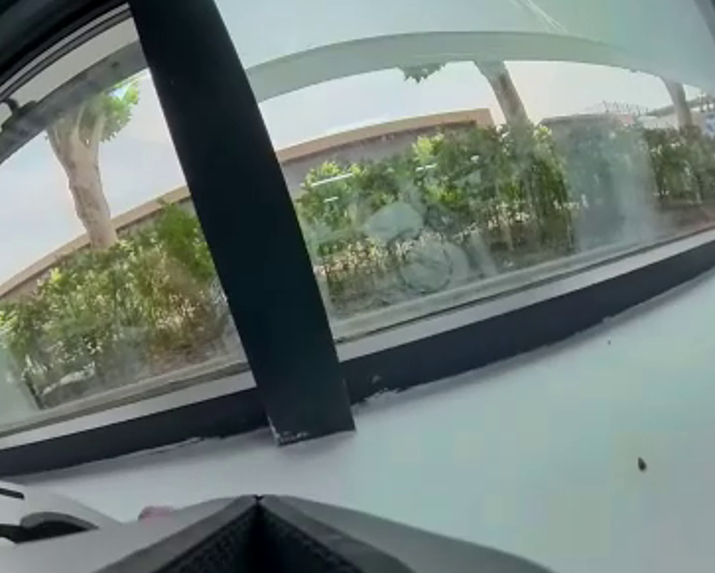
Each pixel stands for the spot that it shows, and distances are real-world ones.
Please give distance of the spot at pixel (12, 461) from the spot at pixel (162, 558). 51.2 centimetres
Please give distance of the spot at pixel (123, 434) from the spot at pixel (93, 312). 18.9 centimetres
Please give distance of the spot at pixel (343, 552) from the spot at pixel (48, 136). 62.5 centimetres
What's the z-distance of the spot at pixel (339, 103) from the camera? 38.2 centimetres
